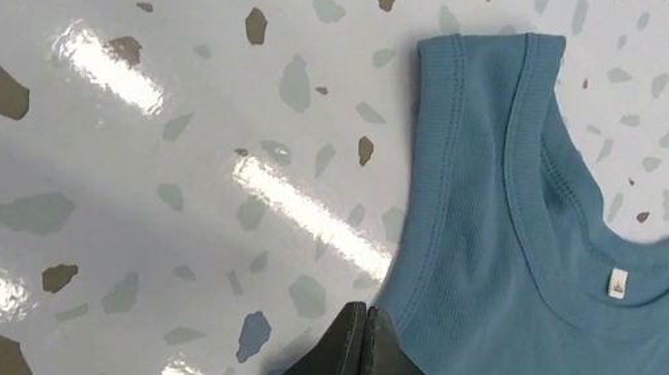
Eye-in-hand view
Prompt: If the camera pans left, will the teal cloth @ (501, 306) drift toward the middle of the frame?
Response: no

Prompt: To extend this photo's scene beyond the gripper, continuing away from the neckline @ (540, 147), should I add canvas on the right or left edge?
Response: left

